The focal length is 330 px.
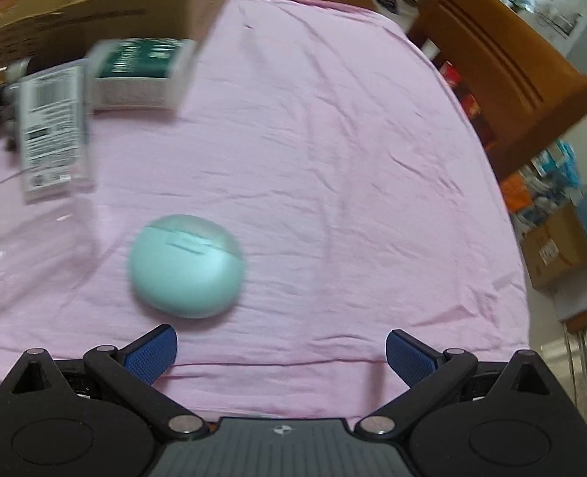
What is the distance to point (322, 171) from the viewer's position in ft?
0.687

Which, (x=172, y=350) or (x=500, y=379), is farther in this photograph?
(x=172, y=350)

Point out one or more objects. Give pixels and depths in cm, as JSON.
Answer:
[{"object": "mint case", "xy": [187, 265], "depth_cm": 14.1}]

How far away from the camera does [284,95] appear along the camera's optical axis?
245 millimetres

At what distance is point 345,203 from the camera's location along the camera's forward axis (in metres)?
0.199

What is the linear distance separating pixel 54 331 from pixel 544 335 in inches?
63.23

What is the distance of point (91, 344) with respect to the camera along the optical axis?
0.431 feet

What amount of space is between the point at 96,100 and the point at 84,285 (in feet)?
0.452

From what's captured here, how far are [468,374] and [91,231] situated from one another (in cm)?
19.2

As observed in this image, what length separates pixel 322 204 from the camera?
0.644 ft

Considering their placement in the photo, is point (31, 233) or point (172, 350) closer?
point (172, 350)

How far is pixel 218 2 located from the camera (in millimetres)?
290

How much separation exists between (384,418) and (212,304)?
0.098m

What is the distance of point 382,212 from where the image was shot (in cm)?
20.0

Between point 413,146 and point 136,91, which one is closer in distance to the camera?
point 136,91

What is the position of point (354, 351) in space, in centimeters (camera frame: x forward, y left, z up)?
(15.3, -3.1, -5.6)

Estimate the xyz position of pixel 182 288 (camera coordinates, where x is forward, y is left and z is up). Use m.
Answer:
(0.137, 0.049, -0.022)

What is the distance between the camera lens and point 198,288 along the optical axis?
13.9 cm
